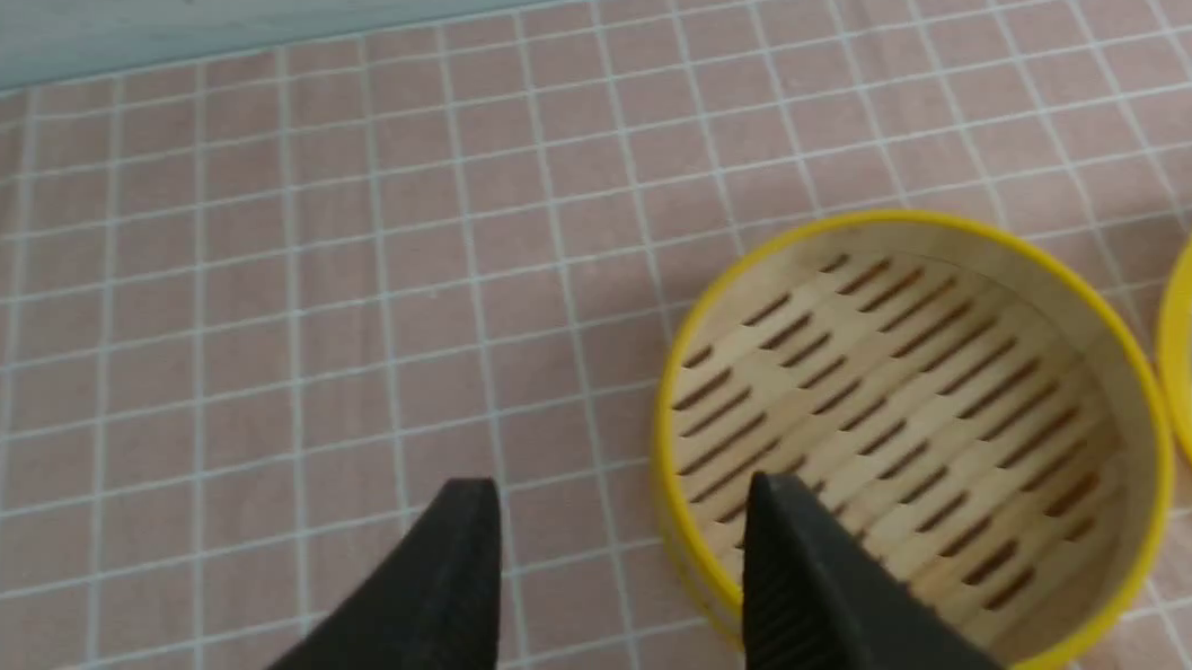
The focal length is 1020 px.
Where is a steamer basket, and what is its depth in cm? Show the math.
Location: (1133, 376)
Edges: (655, 409), (1171, 461)
Size in the image = √((1171 − 655)² + (461 − 409)²) = 519 px
Physical size ≈ 22.4 cm
Distance = focal length × physical size ÷ size in the image = 1020 × 22.4 ÷ 519 = 44.0 cm
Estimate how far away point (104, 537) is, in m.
0.49
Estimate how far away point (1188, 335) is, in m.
0.50
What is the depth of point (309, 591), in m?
0.48
